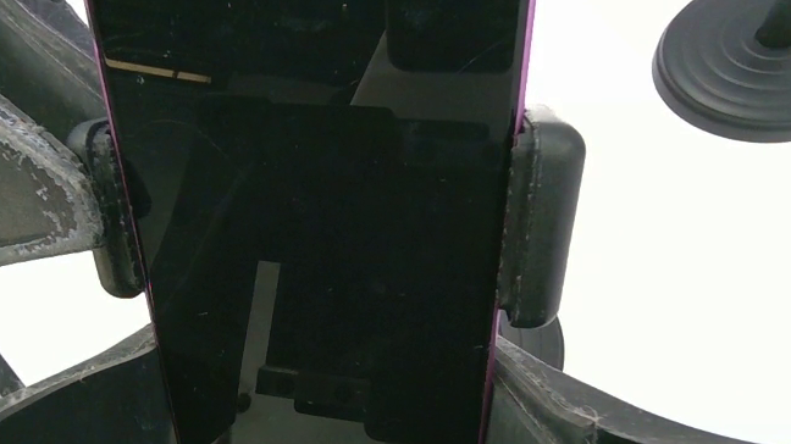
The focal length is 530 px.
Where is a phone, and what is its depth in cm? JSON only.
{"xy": [314, 123], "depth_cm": 9.0}
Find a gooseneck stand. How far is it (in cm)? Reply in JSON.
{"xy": [757, 46], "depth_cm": 29.6}
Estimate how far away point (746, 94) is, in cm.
29.0
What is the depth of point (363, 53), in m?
0.08
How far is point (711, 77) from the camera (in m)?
0.30
